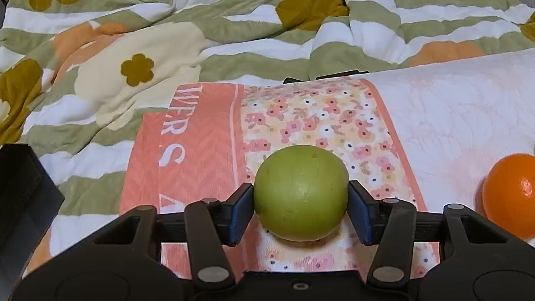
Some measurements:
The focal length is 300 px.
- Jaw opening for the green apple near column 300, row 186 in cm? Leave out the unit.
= 4.4
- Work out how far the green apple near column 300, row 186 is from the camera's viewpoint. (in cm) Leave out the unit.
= 13.1
